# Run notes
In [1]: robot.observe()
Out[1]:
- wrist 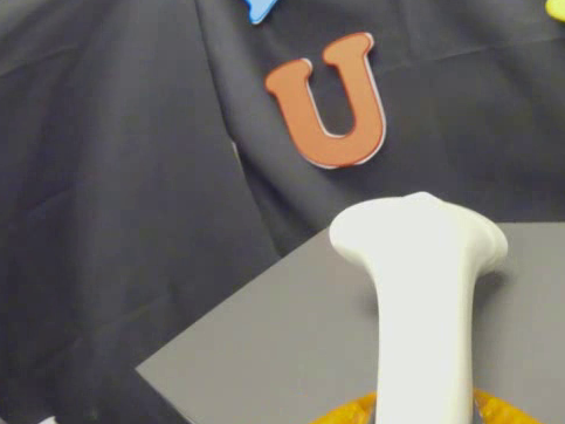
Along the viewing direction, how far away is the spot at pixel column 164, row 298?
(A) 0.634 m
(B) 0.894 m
(B) 0.894 m
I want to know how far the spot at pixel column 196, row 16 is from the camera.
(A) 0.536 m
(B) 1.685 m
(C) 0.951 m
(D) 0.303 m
(C) 0.951 m
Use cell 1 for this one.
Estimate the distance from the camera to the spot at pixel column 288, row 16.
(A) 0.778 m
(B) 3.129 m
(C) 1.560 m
(A) 0.778 m
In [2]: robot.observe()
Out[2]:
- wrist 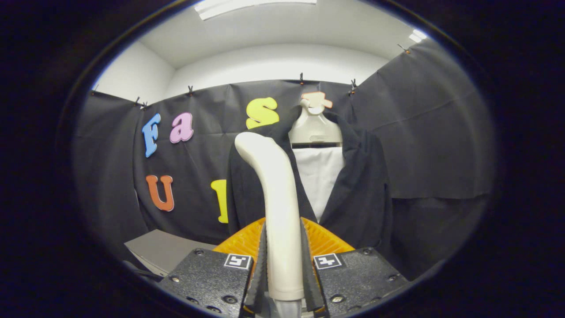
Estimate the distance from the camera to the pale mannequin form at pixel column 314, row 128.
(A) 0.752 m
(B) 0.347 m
(B) 0.347 m
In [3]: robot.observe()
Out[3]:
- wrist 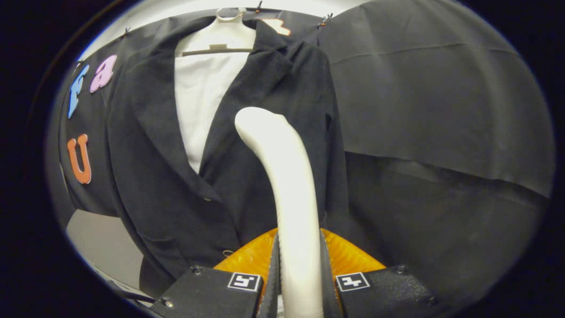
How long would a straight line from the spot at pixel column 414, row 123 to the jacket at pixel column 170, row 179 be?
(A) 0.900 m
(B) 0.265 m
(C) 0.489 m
(C) 0.489 m
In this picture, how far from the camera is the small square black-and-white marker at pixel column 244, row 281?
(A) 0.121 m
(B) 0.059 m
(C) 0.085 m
(B) 0.059 m
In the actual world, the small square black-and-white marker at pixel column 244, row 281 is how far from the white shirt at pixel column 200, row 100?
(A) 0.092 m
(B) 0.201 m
(B) 0.201 m
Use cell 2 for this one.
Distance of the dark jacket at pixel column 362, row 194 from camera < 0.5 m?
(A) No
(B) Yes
(B) Yes
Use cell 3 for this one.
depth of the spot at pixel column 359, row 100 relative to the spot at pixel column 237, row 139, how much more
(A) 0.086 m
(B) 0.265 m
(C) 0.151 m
(B) 0.265 m
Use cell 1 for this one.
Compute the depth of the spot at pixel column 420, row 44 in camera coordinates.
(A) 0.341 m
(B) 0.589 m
(B) 0.589 m
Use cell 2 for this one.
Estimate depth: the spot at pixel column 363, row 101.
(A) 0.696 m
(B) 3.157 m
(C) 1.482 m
(A) 0.696 m
